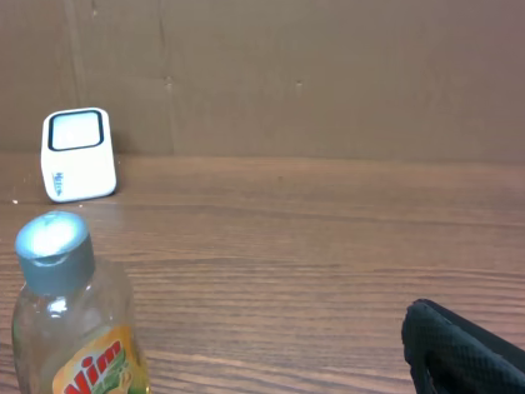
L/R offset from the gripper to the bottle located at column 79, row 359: 0.059 metres left.
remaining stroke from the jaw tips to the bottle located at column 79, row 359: 0.058 metres.
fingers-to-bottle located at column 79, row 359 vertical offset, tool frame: 0.083 metres down.
